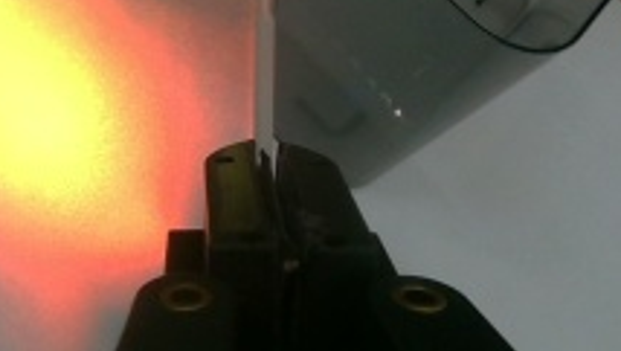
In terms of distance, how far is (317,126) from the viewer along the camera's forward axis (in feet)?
0.706

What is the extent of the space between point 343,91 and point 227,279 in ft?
0.421

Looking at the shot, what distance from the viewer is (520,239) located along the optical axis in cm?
26.3

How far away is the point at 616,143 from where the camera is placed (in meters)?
0.305

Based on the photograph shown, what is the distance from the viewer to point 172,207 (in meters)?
0.094

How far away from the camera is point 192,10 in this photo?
0.097 m

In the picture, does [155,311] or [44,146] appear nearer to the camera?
[155,311]

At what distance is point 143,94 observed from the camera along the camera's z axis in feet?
0.310

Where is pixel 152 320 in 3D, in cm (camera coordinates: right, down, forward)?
(-1.6, 1.5, 6.3)

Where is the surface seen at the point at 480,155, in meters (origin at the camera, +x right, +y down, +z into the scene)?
(0.067, -0.008, 0.271)

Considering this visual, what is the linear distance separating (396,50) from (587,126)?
0.536ft

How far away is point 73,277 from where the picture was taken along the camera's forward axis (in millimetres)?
89

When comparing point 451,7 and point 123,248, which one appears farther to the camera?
point 451,7

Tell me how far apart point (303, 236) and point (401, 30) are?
10.2 cm

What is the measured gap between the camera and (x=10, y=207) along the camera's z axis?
0.087m

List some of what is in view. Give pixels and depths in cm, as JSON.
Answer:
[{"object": "case", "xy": [24, 134], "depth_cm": 8.9}]

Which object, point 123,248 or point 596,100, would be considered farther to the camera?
point 596,100
